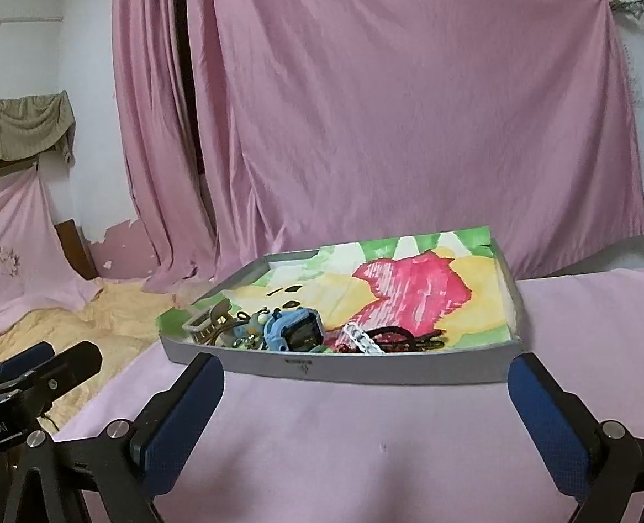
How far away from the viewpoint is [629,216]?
0.80 m

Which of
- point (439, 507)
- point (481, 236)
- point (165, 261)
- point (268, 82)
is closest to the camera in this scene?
point (439, 507)

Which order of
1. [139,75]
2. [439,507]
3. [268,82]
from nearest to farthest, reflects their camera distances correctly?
1. [439,507]
2. [268,82]
3. [139,75]

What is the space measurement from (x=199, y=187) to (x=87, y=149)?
1181 millimetres

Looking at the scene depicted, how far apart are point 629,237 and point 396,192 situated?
87.1 cm

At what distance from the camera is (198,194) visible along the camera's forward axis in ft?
4.94

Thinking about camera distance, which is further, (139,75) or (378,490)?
(139,75)

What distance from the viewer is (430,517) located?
0.13 meters

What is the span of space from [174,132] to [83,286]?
1347 millimetres

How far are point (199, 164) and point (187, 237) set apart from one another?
388mm

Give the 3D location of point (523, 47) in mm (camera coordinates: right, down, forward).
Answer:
(615, -685, 774)

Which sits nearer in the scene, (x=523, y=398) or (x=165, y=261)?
(x=523, y=398)

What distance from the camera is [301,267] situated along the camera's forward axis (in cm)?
51.0

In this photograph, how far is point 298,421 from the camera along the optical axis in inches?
8.91

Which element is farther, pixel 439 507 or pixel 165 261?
pixel 165 261

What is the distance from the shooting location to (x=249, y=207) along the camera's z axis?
1131 millimetres

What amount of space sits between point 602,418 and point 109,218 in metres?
2.46

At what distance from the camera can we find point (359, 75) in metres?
1.00

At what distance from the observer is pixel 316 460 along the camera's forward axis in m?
0.19

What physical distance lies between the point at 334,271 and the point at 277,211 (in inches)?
27.47

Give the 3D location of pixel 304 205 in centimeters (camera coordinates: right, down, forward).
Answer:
(-5.9, -18.6, 111.8)

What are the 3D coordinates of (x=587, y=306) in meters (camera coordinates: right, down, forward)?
(0.254, 0.045, 0.252)

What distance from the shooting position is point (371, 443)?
193 mm
